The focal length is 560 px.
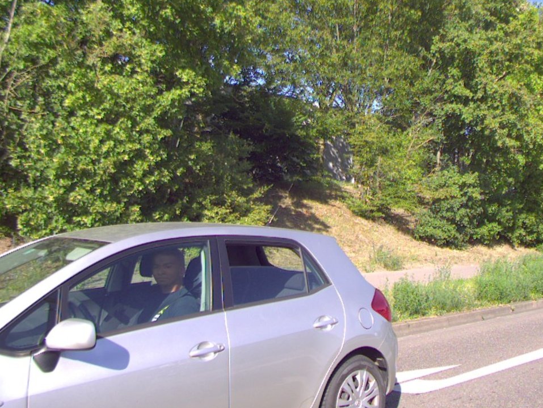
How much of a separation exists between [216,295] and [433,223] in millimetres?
14283

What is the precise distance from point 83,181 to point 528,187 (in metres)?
17.2

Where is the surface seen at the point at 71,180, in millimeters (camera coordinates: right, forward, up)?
(-3538, 9999, 387)

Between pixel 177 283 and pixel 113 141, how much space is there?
22.0ft

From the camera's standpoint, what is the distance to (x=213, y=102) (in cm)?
1686

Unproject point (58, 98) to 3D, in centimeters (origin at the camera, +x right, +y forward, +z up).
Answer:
(-392, 1043, 187)

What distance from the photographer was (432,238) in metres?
18.2

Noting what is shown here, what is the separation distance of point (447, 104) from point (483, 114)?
43.4 inches

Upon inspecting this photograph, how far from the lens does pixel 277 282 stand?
437cm

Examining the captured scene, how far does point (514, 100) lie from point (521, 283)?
815 cm

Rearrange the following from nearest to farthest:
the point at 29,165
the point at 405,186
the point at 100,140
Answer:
the point at 29,165
the point at 100,140
the point at 405,186

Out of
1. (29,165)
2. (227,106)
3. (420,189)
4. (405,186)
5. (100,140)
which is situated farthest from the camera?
(420,189)

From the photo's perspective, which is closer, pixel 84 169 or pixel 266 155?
pixel 84 169

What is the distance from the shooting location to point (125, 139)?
33.5 ft

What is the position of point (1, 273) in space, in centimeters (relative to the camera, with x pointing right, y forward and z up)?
(-158, 328, -39)

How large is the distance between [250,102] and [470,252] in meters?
8.26

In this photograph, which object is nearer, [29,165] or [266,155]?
[29,165]

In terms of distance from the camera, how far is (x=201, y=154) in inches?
461

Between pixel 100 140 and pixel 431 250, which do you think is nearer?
pixel 100 140

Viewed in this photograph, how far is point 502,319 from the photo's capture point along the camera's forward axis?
9029mm

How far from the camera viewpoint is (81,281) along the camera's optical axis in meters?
2.79

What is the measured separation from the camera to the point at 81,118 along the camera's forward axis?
34.0ft

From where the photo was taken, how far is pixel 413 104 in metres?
21.7
